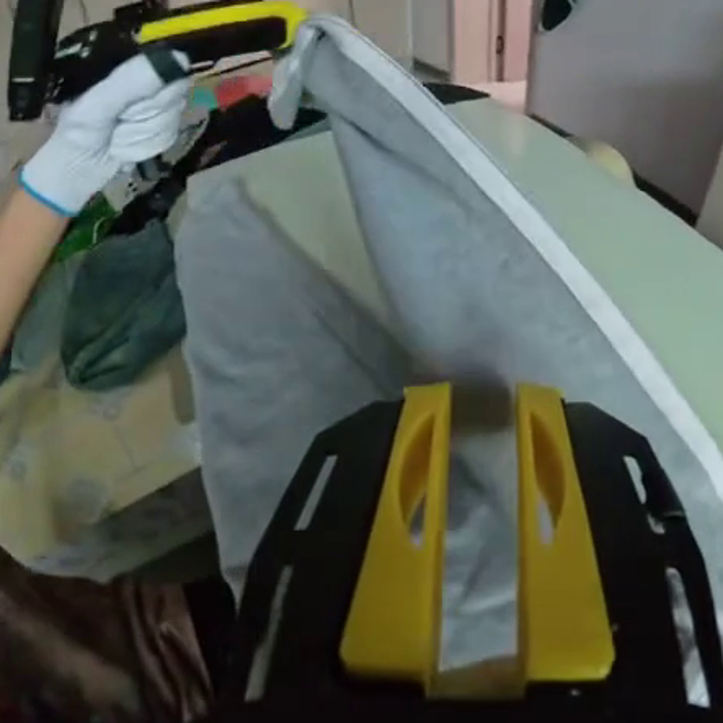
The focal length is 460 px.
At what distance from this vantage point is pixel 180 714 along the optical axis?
354mm

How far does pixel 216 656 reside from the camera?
0.406 m

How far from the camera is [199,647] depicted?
1.365 feet

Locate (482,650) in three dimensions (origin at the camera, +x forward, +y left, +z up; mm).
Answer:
(184, -51, -137)

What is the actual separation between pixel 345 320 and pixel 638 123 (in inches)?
72.83

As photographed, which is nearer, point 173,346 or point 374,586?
point 374,586

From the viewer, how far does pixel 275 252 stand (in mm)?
399

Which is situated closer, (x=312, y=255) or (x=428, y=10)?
(x=312, y=255)

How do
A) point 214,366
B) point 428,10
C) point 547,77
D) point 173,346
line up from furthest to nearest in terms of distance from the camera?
point 428,10
point 547,77
point 173,346
point 214,366

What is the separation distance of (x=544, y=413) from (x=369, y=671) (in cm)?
6.7

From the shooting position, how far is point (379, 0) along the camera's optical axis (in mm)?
2749

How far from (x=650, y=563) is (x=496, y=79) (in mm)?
3350

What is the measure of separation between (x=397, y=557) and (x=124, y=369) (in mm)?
681

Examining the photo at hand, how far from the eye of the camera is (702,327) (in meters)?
0.265

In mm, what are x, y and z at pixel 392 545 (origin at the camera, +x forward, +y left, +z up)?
(74, -4, -31)

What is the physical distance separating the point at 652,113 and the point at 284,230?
1.748 m

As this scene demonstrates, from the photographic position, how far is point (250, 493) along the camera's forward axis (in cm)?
25.8

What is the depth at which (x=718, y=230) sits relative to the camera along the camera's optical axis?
0.864m

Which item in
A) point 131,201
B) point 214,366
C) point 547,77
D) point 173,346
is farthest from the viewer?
point 547,77

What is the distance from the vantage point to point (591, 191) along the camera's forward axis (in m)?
0.393

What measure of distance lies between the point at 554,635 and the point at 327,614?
0.034 m

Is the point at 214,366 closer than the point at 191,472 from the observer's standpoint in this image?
Yes

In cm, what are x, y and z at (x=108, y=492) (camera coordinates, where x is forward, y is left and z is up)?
(64.3, 39.2, -18.5)
